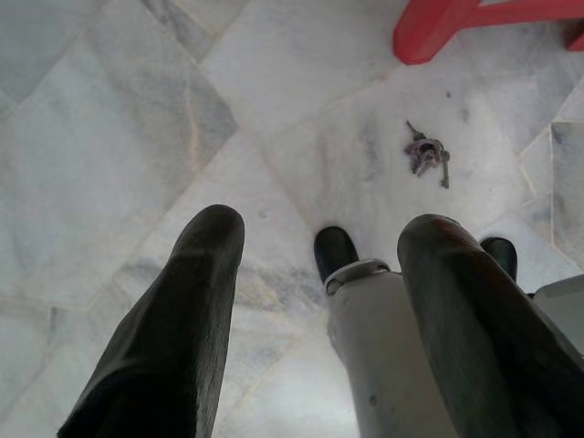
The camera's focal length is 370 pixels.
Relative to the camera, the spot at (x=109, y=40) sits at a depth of 660 mm.
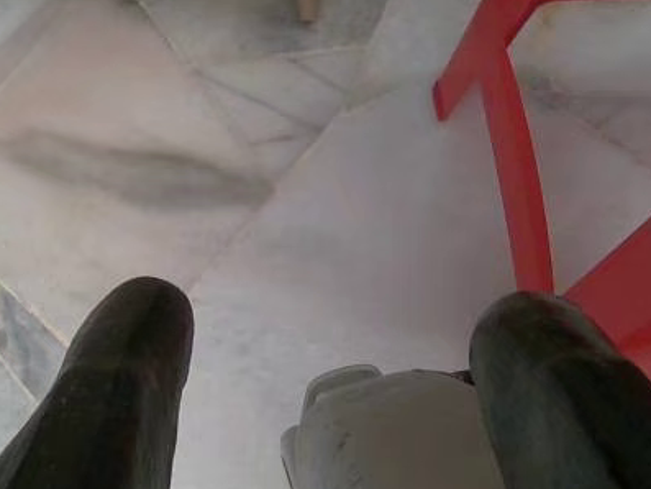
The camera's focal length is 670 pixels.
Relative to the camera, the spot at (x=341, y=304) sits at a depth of 572 mm.
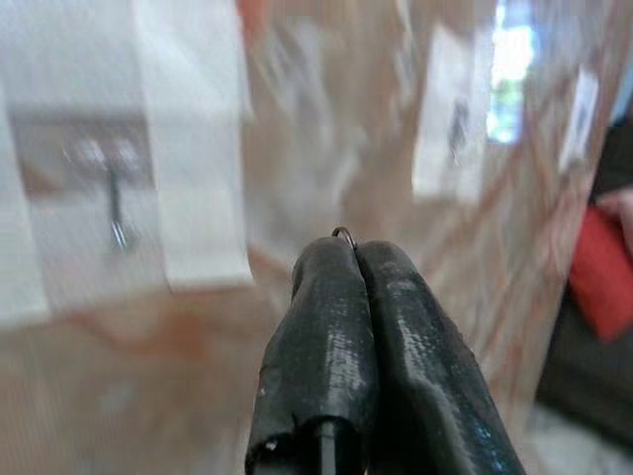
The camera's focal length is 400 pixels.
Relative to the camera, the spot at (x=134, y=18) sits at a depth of 114 mm.
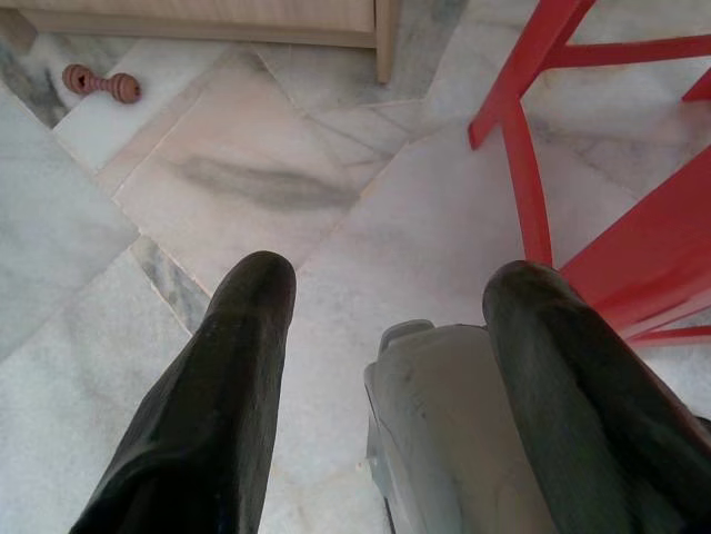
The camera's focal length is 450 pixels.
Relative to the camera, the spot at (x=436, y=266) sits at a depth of 566 mm.
